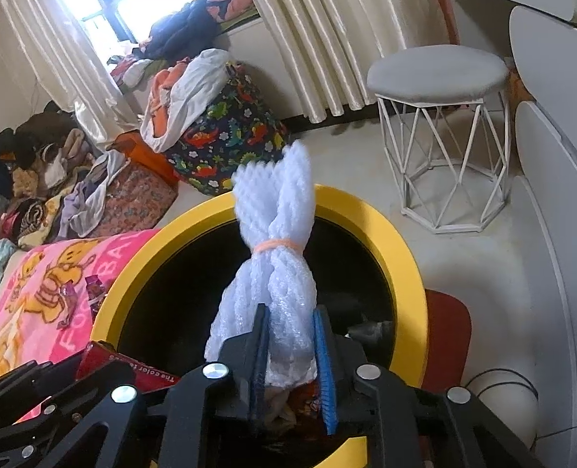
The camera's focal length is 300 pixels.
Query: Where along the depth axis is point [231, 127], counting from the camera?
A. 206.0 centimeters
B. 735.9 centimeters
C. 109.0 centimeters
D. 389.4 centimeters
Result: C
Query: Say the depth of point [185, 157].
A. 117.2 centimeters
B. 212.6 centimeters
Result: A
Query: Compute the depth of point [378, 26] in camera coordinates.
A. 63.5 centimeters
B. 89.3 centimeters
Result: B
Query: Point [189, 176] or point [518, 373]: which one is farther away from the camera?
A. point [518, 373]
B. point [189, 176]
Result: B
